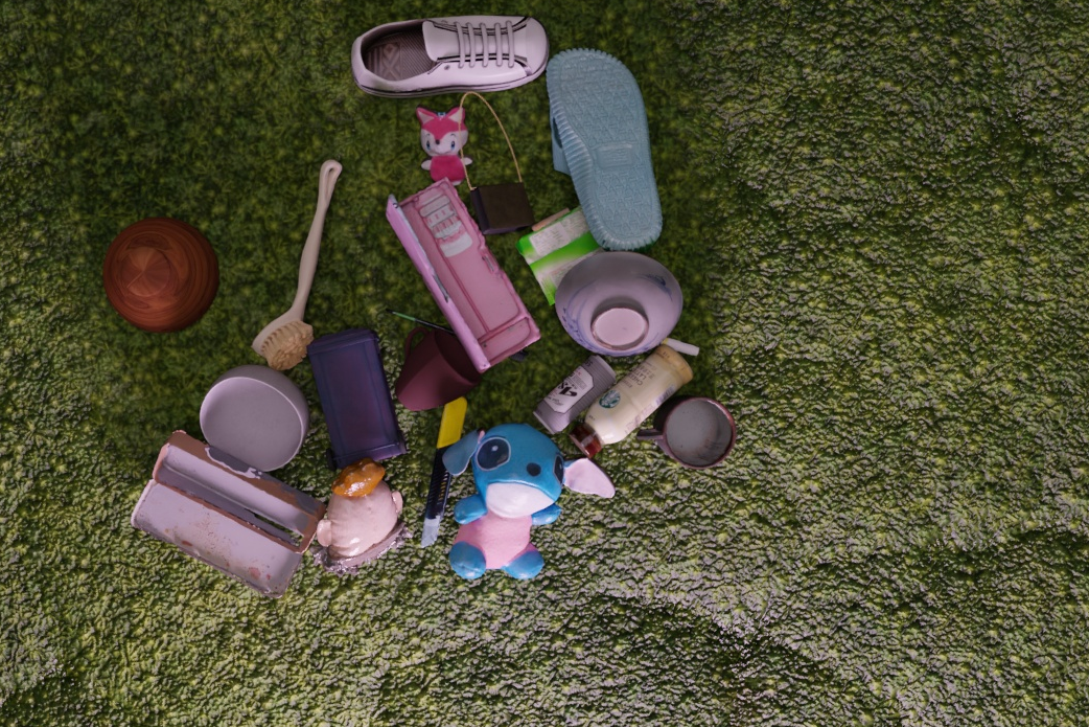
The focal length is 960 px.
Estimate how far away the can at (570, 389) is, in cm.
118.0
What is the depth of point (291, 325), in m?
1.159
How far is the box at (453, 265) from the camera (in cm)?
113.5
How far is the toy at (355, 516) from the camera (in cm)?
115.3
